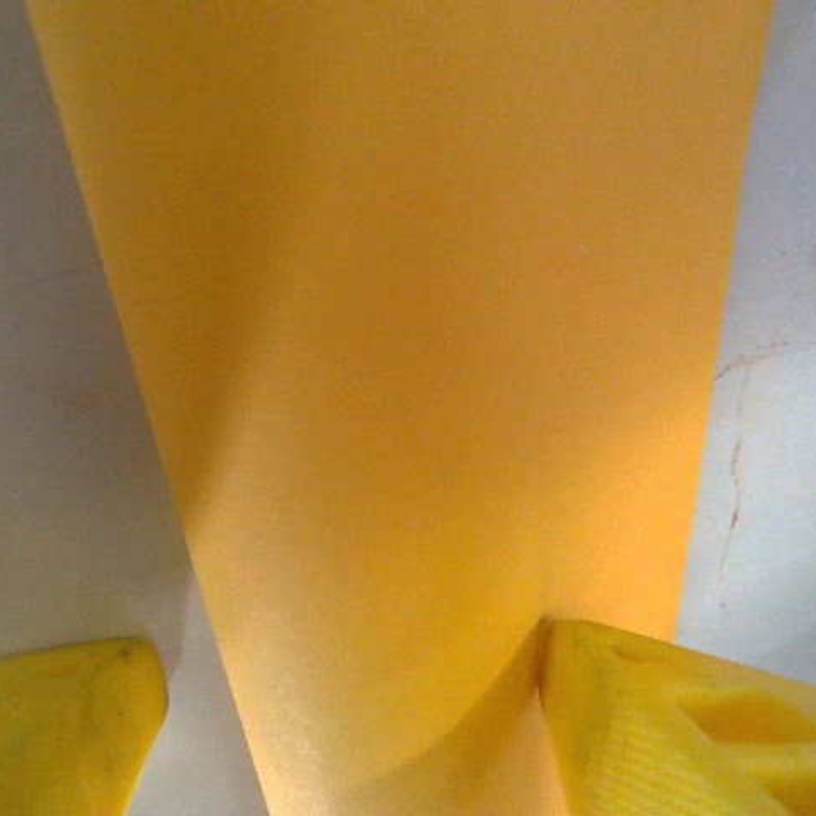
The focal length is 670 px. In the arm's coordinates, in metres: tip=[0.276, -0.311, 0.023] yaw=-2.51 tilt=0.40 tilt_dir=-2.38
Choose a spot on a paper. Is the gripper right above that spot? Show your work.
Paper: at (424, 340)
Going straight down, the gripper lands at: (324, 641)
Offset right in the image ≈ 0.014 m
Offset up in the image ≈ 0.043 m
Image right, in the arm's axes = (cos(yaw), sin(yaw)) = (cos(-2.51), sin(-2.51)) = (-0.807, -0.590)
Image up, in the arm's axes = (-sin(yaw), cos(yaw)) = (0.590, -0.807)
Move = offset right * image right + offset up * image up = 0.014 * (-0.807, -0.590) + 0.043 * (0.590, -0.807) = (0.014, -0.043) m
Target = tip + move = (0.276, -0.311) + (0.014, -0.043) = (0.290, -0.354) m
Distance to move = sqrt(0.014^2 + (-0.043)^2) = 0.045 m
Lined up (within 0.02 m)? 0.045 >= 0.02, so no
